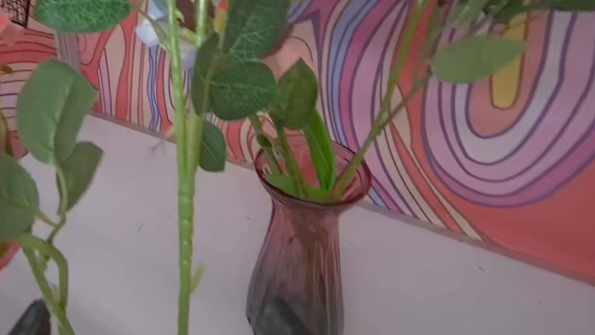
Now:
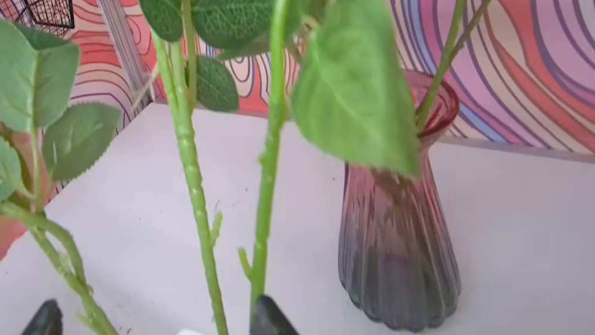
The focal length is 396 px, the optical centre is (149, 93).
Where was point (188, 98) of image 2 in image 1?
[193, 161]
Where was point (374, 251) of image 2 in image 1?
[283, 290]
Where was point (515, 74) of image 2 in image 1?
[402, 153]
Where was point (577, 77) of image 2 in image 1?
[444, 165]
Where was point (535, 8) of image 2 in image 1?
[425, 104]
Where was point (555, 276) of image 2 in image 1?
[411, 327]
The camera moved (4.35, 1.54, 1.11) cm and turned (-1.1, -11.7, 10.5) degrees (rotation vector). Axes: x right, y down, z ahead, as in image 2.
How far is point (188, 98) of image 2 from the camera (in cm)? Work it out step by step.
In image 1: (193, 161)
Lens distortion: small
Corrected for the turn = (193, 161) rotated by (1.1, 11.7, -10.5) degrees = (289, 139)
Parallax in x = 289 - 188 = 101 px
Pixels from centre = 289 - 149 = 140 px
Depth = (focal length × move right - pixels from centre × move ahead) / parallax = (396 × 4.35 - 140 × 1.11) / 101 = (1722.6 - 155.4) / 101 = 1567.2 / 101 = 15.5 cm
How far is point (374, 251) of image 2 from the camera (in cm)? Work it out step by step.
In image 1: (283, 290)
Lens distortion: small, but non-square pixels can throw off triangulation
Depth ≈ 34.8 cm
